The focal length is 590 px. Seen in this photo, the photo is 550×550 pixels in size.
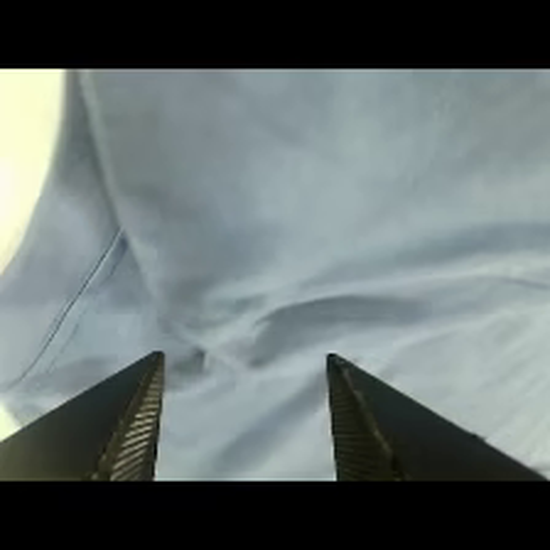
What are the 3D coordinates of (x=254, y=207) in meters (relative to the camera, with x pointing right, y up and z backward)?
(-0.001, 0.025, -0.187)

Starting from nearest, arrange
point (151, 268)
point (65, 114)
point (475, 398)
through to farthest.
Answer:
point (65, 114) → point (151, 268) → point (475, 398)

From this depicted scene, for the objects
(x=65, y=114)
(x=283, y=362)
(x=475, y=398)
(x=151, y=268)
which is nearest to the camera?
(x=65, y=114)

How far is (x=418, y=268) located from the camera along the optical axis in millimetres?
233

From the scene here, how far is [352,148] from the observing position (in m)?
0.186

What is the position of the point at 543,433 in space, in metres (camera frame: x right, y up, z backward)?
(0.180, -0.093, -0.369)

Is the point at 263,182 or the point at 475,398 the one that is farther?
the point at 475,398

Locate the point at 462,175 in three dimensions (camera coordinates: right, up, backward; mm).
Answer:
(74, 39, -210)

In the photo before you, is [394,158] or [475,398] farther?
[475,398]

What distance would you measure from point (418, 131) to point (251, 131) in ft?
0.191

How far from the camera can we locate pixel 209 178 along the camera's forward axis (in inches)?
6.90

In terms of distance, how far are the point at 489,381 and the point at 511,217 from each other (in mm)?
109

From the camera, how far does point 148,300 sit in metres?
0.197

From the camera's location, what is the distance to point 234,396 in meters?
0.242

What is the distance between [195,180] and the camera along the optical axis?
0.572 feet

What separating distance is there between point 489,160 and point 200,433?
0.156 metres

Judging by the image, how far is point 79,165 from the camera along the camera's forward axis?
16.0cm

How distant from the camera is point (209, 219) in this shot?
7.26 inches

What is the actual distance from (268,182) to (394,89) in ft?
0.154

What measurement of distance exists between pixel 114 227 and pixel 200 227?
26 mm

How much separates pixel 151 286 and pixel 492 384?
20.4 cm

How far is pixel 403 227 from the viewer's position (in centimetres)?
21.6

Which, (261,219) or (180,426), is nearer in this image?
(261,219)
